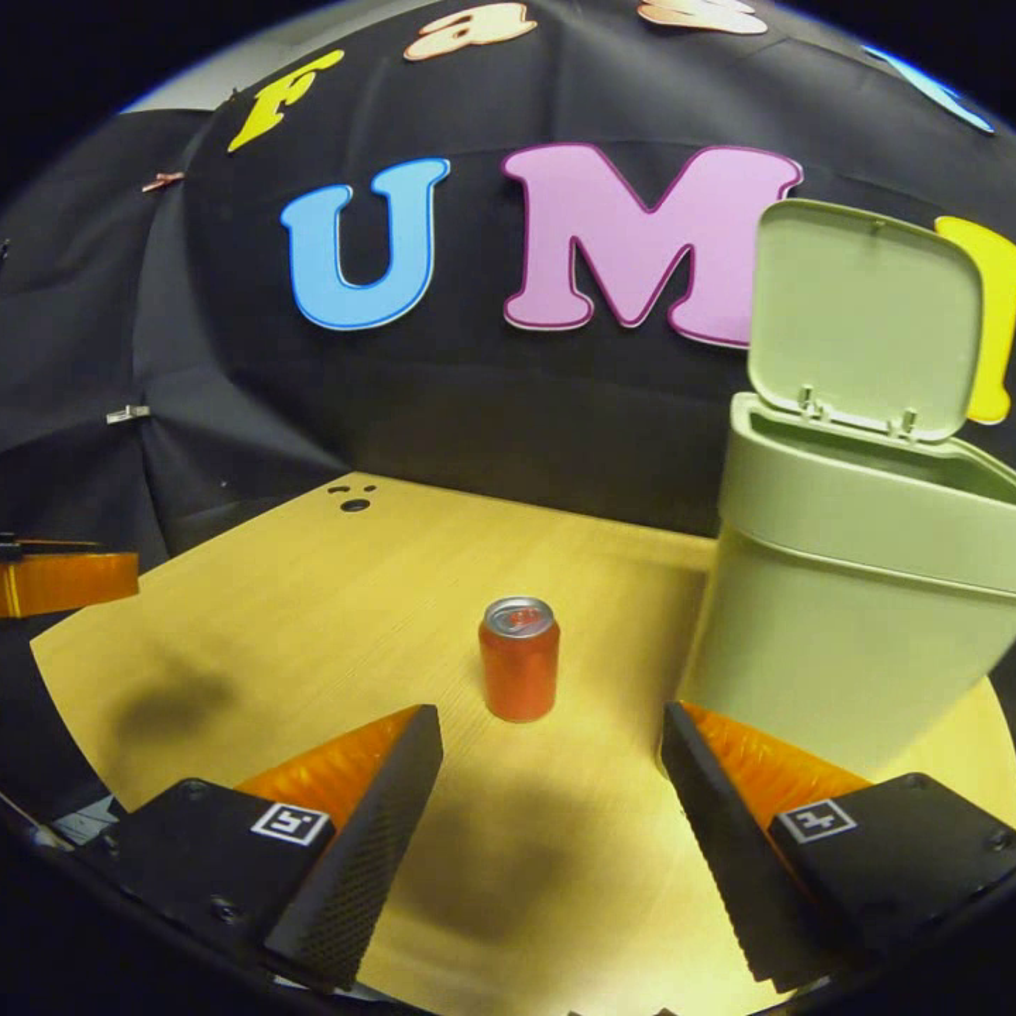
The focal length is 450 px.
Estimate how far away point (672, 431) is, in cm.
58.1
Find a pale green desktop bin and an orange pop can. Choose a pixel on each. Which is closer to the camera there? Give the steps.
Pale green desktop bin: at (896, 545), depth ≈ 15.1 cm
Orange pop can: at (521, 632), depth ≈ 32.2 cm
Comparison: 15.1 < 32.2
Closer to the camera: pale green desktop bin
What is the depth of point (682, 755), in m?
0.11
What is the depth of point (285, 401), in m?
0.75
